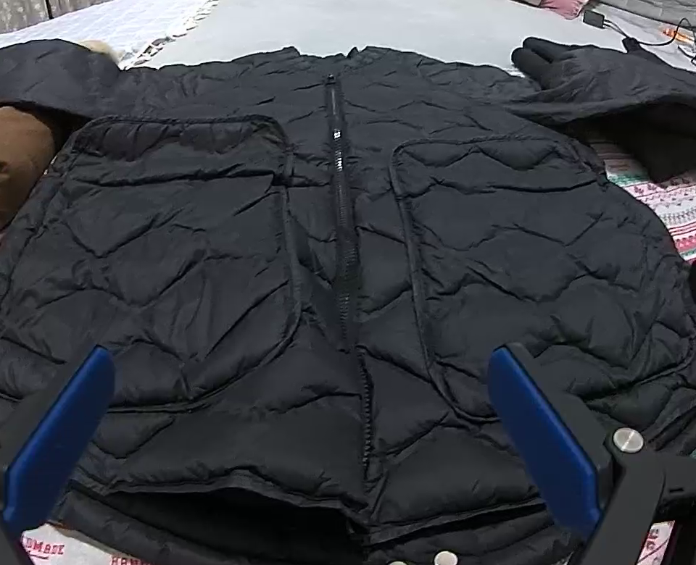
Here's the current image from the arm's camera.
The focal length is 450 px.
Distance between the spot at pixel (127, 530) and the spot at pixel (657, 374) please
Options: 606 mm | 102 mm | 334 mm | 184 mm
334 mm
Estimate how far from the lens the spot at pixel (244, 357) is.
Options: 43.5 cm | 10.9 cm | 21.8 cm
21.8 cm
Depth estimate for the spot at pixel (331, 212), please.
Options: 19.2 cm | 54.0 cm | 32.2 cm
32.2 cm
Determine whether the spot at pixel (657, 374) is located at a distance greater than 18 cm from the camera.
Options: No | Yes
Yes
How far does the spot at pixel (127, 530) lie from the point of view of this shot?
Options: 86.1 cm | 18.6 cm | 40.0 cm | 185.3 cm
18.6 cm
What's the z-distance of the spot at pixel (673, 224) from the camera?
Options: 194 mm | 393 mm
393 mm
